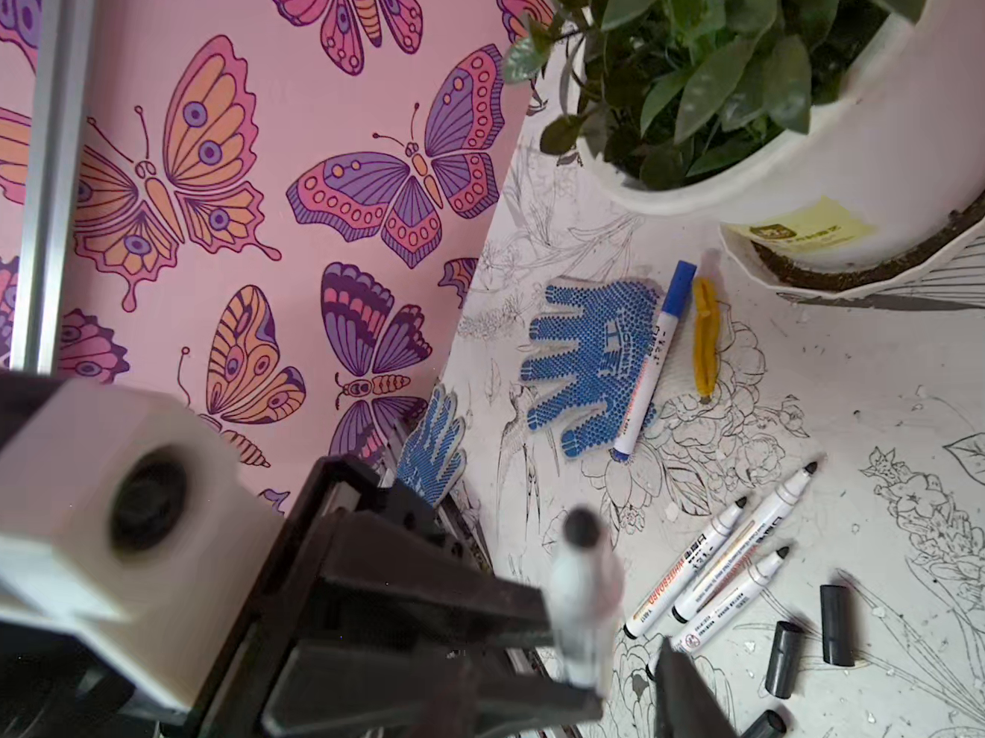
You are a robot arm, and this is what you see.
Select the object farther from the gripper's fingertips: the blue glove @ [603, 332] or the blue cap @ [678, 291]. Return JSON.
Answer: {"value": "blue glove"}
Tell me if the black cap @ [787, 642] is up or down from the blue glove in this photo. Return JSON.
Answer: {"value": "down"}
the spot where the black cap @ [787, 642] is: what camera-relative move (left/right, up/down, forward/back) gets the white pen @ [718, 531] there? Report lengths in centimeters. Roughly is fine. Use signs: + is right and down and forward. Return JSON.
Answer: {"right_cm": 2, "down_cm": 4, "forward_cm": -4}
